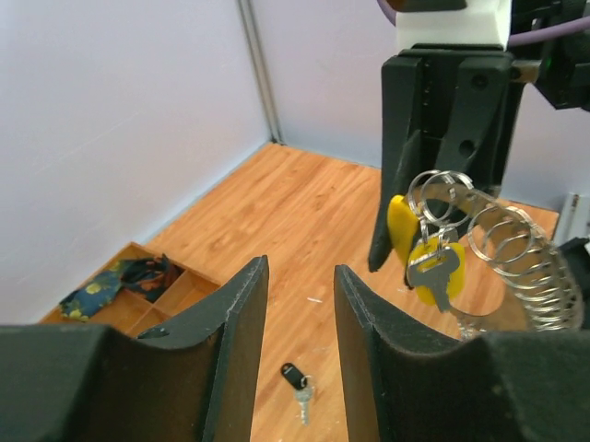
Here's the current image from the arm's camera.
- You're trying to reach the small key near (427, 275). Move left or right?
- Right.
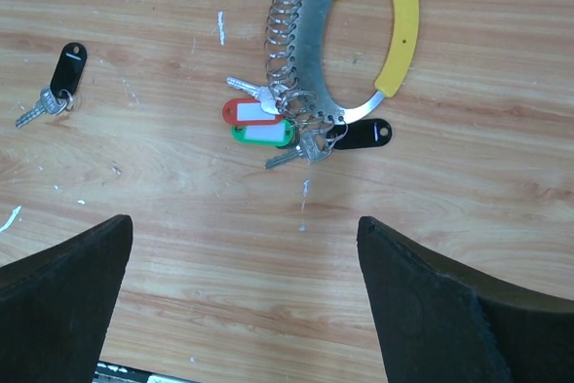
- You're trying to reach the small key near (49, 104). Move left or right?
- Left.
